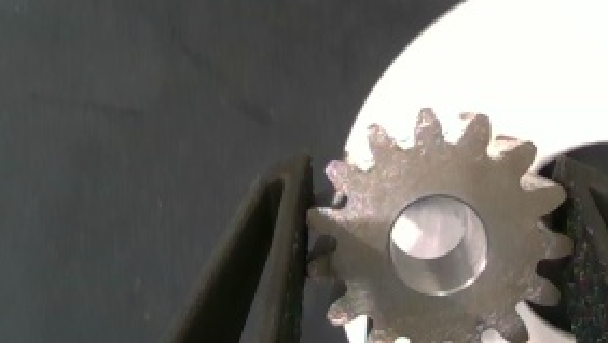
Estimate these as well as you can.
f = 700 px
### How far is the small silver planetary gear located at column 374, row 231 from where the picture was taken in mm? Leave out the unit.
106

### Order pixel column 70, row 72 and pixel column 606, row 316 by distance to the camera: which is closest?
pixel column 606, row 316

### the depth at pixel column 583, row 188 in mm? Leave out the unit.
103

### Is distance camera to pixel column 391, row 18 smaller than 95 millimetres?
no

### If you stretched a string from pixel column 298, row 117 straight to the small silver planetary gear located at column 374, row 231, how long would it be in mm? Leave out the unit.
81

